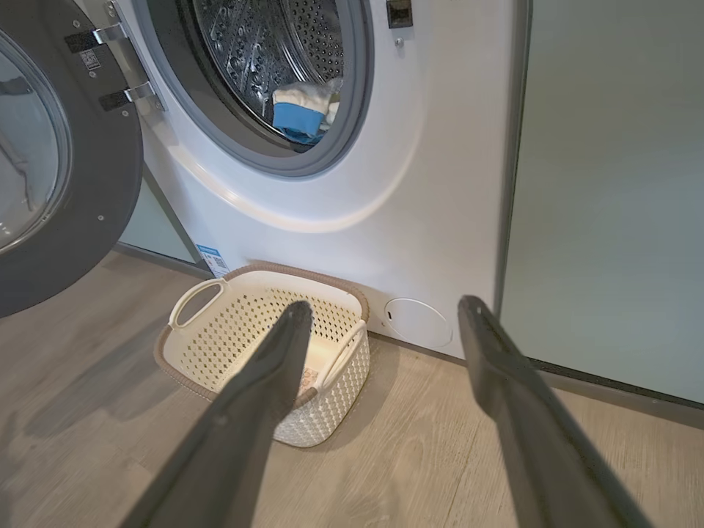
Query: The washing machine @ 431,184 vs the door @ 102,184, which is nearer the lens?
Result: the washing machine
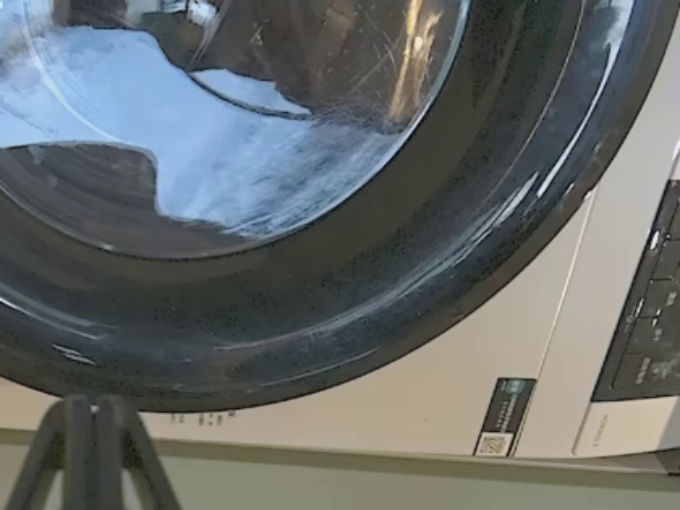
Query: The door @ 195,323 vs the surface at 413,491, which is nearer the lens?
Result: the door @ 195,323
